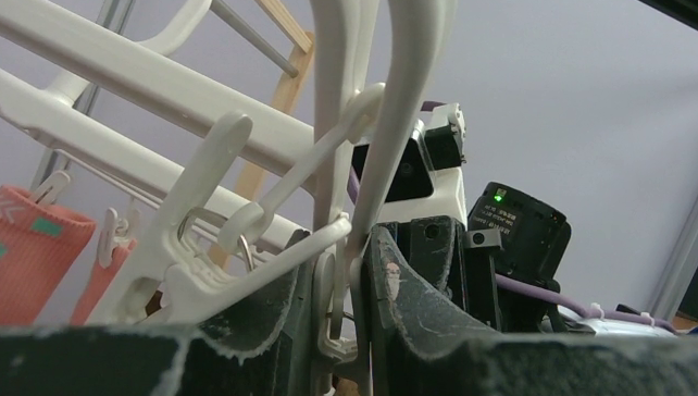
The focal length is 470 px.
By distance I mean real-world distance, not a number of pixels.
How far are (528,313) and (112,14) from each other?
2.111 feet

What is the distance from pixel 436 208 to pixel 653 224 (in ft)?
2.434

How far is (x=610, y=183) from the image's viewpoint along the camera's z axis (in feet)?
2.621

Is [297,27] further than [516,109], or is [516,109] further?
[516,109]

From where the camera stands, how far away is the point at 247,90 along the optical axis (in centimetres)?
72.2

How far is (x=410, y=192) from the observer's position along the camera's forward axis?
265 millimetres

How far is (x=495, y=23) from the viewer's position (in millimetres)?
743

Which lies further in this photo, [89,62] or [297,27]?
[297,27]

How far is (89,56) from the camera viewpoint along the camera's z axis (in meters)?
0.157

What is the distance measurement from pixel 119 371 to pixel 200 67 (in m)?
0.741

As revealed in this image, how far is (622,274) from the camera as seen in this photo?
2.707 feet

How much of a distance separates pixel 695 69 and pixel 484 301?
31.44 inches

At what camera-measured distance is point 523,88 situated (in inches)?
30.00

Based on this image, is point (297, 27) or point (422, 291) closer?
point (422, 291)

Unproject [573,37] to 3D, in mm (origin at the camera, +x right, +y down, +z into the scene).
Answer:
(369, -264, 758)

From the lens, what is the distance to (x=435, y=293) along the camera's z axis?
0.094 m

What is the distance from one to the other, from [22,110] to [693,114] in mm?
949

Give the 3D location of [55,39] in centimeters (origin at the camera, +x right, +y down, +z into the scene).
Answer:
(-10.2, -5.5, 15.9)

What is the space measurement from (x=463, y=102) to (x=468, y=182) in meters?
0.130

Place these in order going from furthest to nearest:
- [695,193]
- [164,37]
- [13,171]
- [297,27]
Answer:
1. [695,193]
2. [13,171]
3. [297,27]
4. [164,37]

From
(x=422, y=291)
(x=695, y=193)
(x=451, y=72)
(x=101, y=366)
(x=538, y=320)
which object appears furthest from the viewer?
(x=695, y=193)

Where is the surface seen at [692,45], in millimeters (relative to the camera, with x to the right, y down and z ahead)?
(581, -259, 779)

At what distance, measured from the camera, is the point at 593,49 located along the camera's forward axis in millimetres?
764
